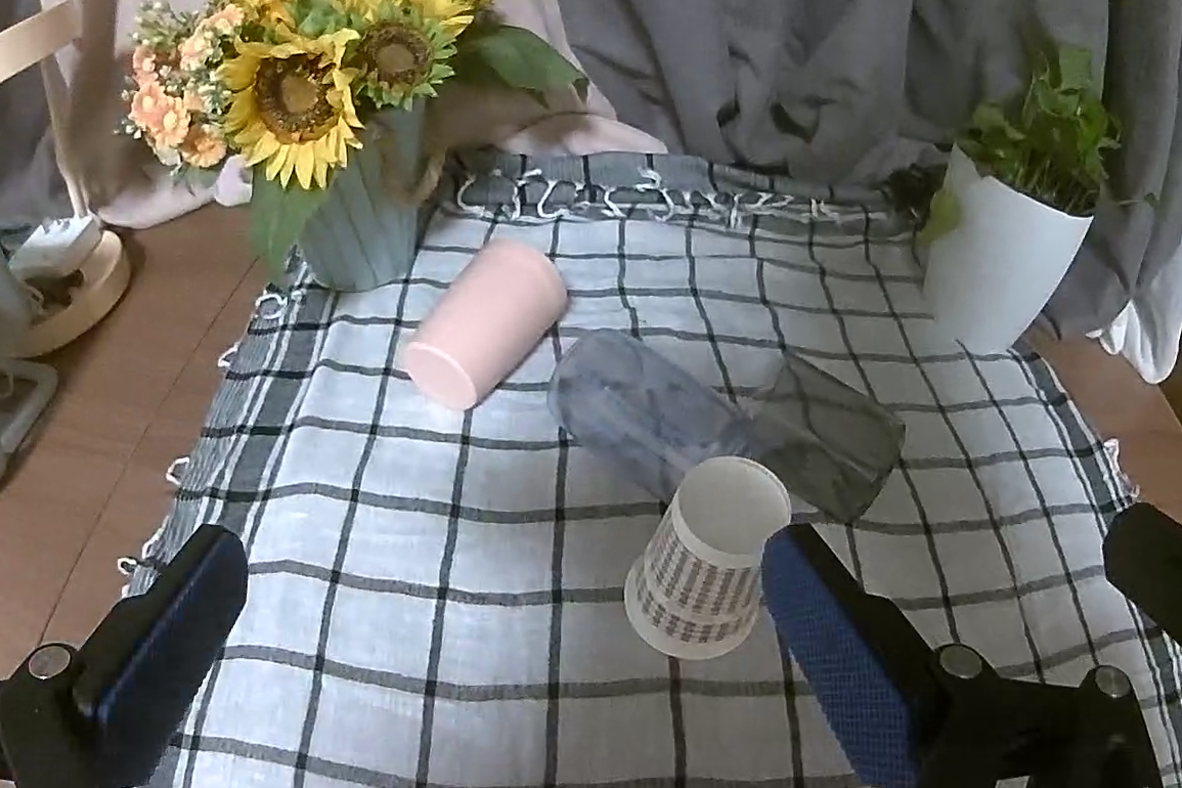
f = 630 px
Q: If the white potted plant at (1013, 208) were picked up and set down at the pink cup at (508, 296), which way would it have moved across the image: left or right?
A: Left.
Q: In the photo, is the paper cup at (695, 582) right or left of the white potted plant?
A: Left.
Q: Quick check: is the pink cup at (508, 296) too wide for fingers that open to 16 centimeters?
A: No.
Q: Given the pink cup at (508, 296), is the checked cloth at (434, 748) down or up from it in the picture?
A: Down.
Q: Compared with the white potted plant, is the paper cup at (695, 582) down or up in the picture?
A: Down.
